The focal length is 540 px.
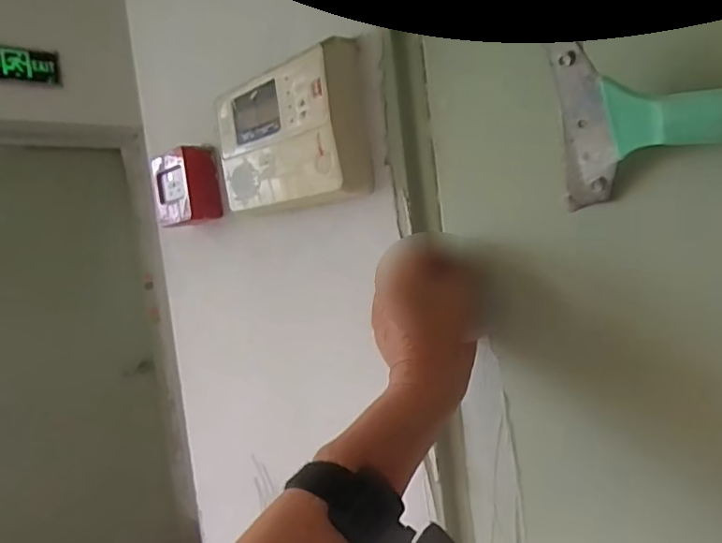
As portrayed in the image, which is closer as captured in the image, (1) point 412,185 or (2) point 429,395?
(2) point 429,395

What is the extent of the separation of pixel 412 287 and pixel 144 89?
527mm

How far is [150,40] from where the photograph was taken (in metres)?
0.67

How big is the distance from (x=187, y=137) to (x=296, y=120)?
1.084 ft

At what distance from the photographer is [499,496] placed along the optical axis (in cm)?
41.5

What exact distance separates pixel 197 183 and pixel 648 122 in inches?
18.37

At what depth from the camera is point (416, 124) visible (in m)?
0.43

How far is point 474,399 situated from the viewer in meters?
0.42

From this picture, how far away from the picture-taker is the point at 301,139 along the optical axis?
18.18 inches

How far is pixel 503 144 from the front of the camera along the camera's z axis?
0.40 metres

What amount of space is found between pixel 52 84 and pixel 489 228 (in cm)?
234.0

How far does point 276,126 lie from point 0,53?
1.90m

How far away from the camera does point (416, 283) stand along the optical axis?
0.36 metres

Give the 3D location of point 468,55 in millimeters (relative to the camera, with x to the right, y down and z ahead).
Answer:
(79, -159, 399)

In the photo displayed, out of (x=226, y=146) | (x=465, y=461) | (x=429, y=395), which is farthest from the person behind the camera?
(x=226, y=146)

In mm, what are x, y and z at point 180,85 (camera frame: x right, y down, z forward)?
(-239, -245, 715)

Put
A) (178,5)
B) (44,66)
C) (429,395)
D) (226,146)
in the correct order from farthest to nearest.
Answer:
(44,66), (178,5), (226,146), (429,395)

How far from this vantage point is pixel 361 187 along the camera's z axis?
449 mm

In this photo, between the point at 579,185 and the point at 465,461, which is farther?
the point at 465,461

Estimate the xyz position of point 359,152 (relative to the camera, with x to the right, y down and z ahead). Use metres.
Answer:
(-0.001, -0.098, 0.445)

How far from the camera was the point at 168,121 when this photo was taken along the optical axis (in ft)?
2.33

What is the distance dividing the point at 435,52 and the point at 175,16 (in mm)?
433

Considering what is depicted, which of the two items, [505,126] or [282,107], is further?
[282,107]
